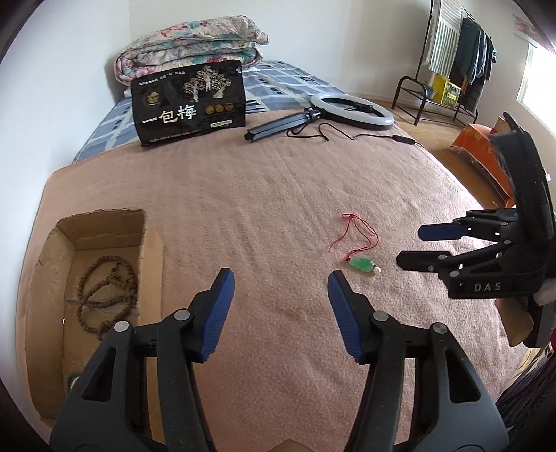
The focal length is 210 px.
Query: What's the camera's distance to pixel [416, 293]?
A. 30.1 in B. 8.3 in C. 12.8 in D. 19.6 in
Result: B
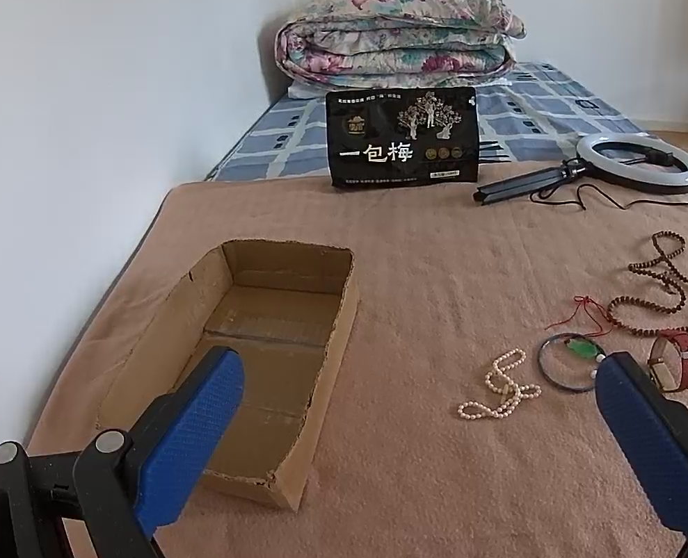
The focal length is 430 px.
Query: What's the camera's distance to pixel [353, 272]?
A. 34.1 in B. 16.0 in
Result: B
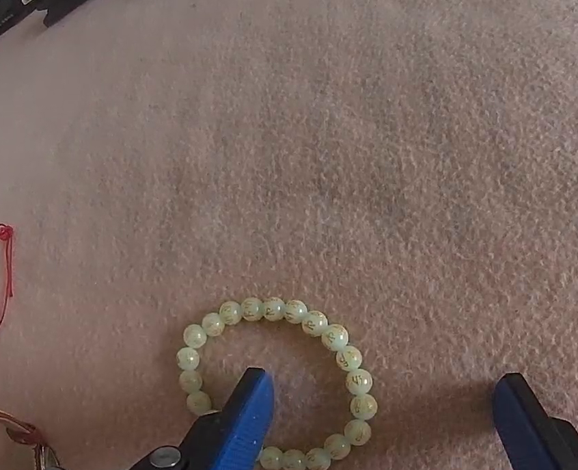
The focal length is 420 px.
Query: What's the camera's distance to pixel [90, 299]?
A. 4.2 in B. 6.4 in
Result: B
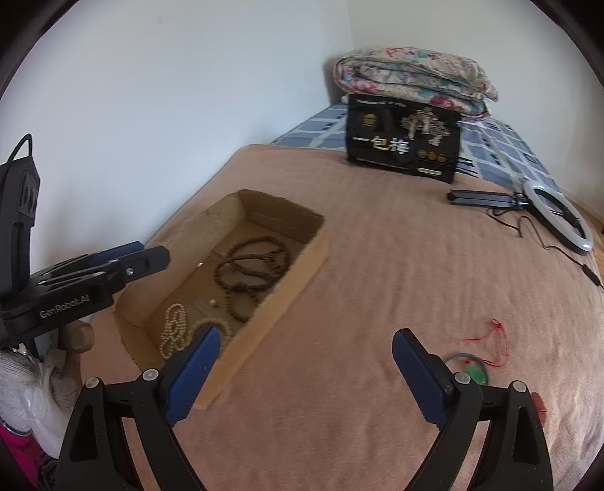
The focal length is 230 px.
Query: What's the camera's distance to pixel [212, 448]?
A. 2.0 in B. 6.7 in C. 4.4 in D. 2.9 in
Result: B
